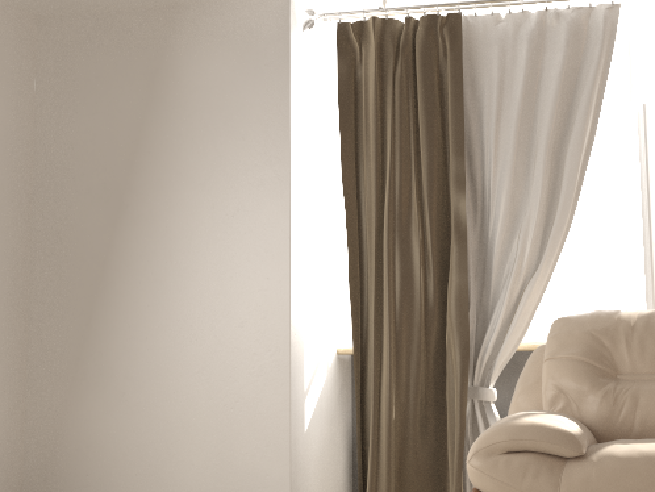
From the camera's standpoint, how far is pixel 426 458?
480 cm

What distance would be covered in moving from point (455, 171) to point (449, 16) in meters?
0.67

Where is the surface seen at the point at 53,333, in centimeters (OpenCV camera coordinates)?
(-117, 37, 518)

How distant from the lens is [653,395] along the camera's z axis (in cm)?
375

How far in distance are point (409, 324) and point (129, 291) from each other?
1.22m

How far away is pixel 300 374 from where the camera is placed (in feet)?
16.3

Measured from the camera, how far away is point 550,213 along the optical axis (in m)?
4.82

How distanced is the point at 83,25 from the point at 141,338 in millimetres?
1427

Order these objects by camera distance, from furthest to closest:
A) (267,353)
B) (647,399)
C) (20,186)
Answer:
(20,186)
(267,353)
(647,399)

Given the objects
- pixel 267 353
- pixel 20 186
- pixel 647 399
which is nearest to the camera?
pixel 647 399

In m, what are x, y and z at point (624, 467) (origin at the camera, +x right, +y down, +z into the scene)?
(0.84, 0.63, 3.27)

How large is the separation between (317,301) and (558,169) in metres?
1.23

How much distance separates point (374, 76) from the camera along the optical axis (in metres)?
4.94

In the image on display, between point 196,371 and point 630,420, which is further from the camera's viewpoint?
point 196,371

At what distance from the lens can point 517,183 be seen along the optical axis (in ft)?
15.8

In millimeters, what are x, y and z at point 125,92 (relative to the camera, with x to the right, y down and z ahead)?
(-882, -675, 5192)

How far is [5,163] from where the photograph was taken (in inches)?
201

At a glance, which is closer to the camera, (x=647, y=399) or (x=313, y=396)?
(x=647, y=399)

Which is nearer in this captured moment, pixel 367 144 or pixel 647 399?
pixel 647 399

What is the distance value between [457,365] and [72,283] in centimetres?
171

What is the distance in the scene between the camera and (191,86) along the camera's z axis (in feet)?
16.7

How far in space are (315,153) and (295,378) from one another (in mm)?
1034

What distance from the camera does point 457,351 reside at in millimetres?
4752
